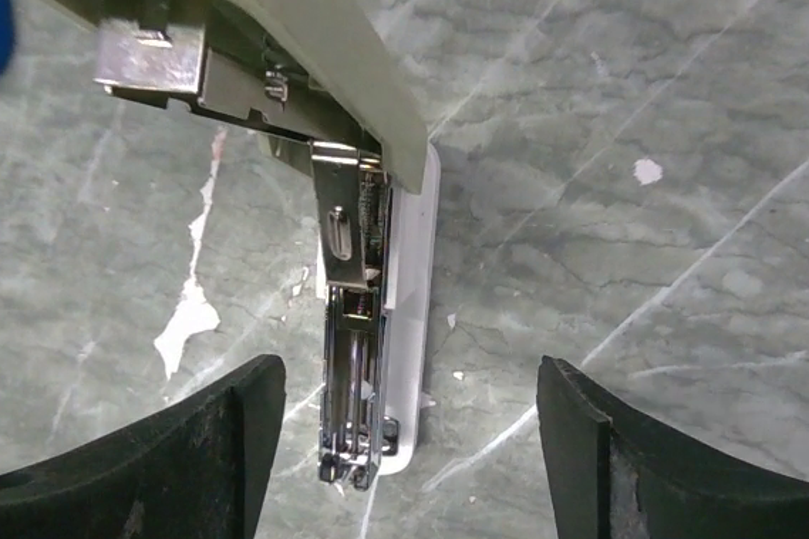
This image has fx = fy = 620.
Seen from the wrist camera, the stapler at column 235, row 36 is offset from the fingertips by 1.8 cm to the left.
